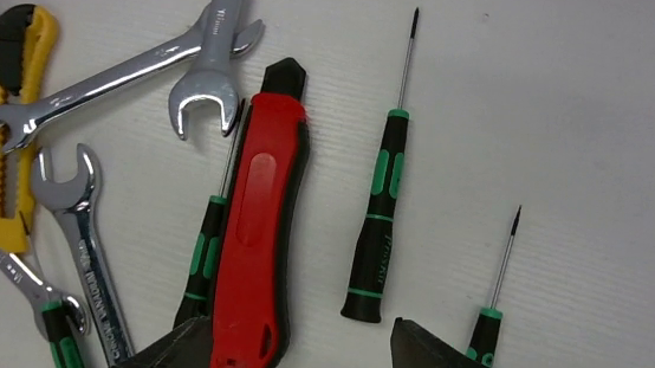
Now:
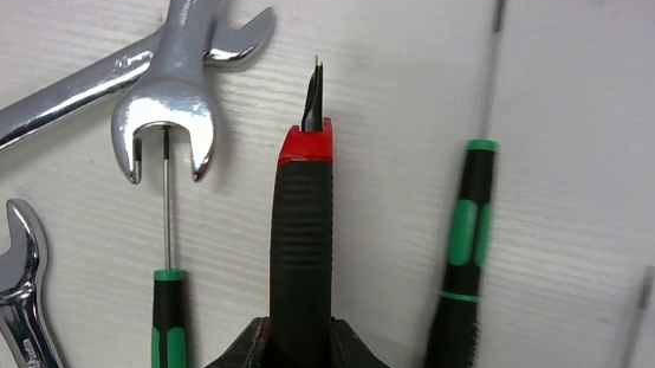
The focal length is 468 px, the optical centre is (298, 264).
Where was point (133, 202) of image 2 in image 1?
[167, 149]
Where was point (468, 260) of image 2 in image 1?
[383, 191]
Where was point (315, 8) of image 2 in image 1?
[291, 21]
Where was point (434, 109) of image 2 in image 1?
[368, 90]
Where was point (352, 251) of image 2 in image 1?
[309, 187]
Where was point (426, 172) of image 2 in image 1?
[361, 133]
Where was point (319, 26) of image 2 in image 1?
[293, 33]
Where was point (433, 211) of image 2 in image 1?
[365, 160]
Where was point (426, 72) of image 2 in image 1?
[363, 65]
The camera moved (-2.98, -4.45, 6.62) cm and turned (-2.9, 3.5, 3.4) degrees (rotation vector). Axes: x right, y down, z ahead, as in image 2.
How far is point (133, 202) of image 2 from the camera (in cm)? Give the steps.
Match in image 1: (167, 149)
Lens distortion: small
With the camera's turn undone = (167, 149) rotated by (2.9, -3.5, -3.4) degrees = (126, 130)
Parallax in y = 130 - 202 = -72 px
Pixels from centre = 130 - 264 = -134 px
Depth = (focal length * move down - pixels from centre * move ahead) / parallax = (468 * (-4.45) - (-134) * 6.62) / (-72) = (-2082.6 - (-887.08)) / (-72) = -1195.52 / (-72) = 16.6 cm
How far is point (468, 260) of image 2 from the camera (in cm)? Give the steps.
Match in image 1: (383, 191)
Lens distortion: small
With the camera's turn undone = (383, 191) rotated by (2.9, -3.5, -3.4) degrees = (349, 163)
Parallax in x = 349 - 468 = -119 px
Pixels from centre = 349 - 298 = 51 px
Depth = (focal length * move right - pixels from centre * move ahead) / parallax = (468 * (-2.98) - 51 * 6.62) / (-119) = (-1394.64 - 337.62) / (-119) = -1732.26 / (-119) = 14.6 cm
